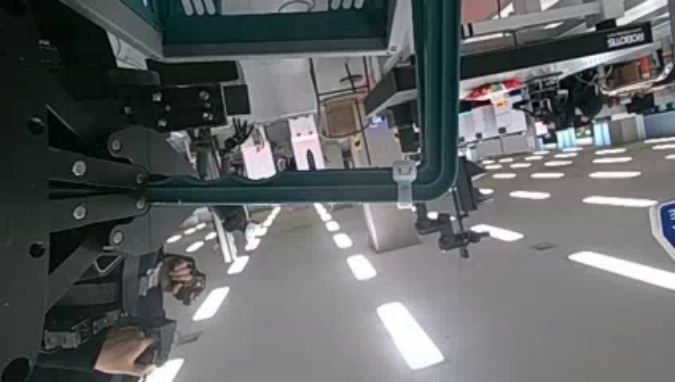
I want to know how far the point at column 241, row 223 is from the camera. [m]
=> 2.43 m.
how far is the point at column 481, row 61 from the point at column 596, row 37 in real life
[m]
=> 0.51 m.
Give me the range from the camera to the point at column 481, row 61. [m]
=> 1.42 m.
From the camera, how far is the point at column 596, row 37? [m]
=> 1.45 m.
